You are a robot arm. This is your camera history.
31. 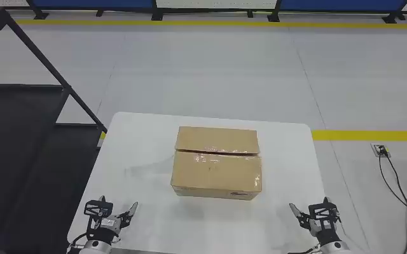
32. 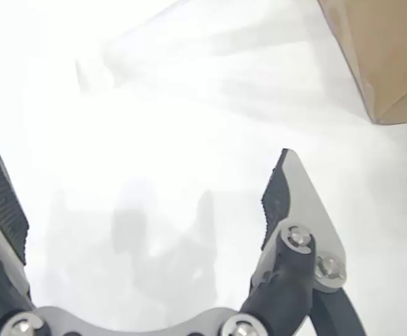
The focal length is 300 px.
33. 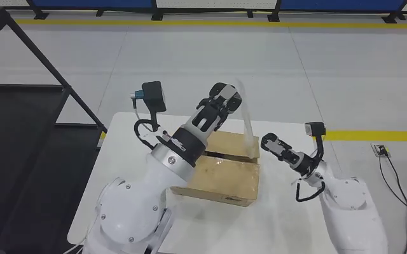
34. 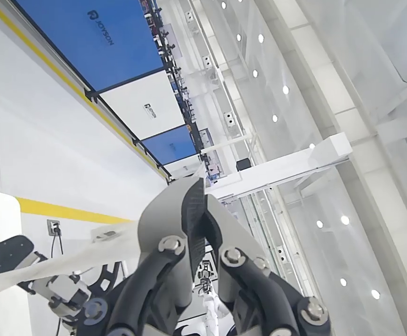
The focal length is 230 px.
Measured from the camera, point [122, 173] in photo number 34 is 330.0 centimeters away.
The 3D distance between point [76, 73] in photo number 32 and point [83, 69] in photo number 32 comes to 0.8 centimeters.
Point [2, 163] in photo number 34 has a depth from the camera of 132.3 centimeters.
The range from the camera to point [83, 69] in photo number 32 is 26.1 centimeters.
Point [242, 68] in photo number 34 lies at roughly 834.9 centimeters from the camera.
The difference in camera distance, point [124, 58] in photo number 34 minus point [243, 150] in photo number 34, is -518.5 centimeters.
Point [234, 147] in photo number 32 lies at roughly 24.6 centimeters from the camera.
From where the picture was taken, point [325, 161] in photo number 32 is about 24.6 centimeters away.
